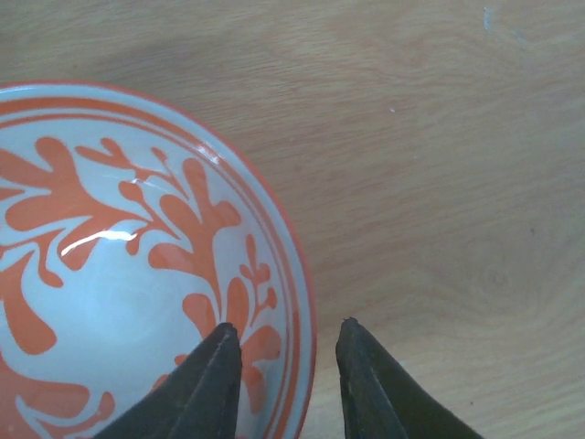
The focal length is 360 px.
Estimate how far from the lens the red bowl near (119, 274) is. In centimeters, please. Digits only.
12.6
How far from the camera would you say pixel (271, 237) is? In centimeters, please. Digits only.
9.6
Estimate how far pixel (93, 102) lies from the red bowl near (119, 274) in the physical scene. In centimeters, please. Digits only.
6.1
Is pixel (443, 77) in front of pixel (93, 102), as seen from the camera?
no
